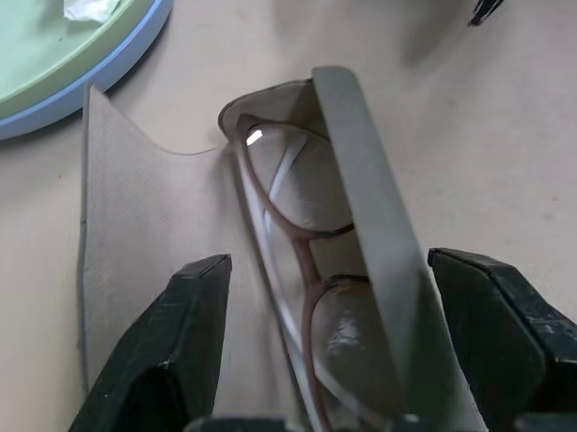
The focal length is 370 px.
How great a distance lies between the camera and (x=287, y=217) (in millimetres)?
144

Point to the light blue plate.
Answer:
(102, 83)

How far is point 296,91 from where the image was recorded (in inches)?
5.49

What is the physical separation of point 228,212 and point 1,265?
0.345 feet

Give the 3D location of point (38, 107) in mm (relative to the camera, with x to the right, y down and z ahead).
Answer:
(-109, -47, 159)

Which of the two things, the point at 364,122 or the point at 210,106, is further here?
the point at 210,106

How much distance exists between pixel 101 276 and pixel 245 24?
146 millimetres

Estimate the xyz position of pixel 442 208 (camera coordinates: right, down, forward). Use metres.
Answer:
(0.058, -0.003, 0.140)

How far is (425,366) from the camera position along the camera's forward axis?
0.089m

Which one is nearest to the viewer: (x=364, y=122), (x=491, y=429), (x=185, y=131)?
(x=491, y=429)

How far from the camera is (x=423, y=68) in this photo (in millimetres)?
163

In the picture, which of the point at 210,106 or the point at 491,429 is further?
the point at 210,106

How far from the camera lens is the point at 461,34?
6.56 inches

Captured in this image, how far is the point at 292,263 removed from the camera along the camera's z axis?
0.138 metres

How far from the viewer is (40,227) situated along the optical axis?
6.34 inches

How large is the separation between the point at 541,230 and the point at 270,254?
0.100 meters

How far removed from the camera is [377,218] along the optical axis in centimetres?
11.0

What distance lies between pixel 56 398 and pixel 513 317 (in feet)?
0.501
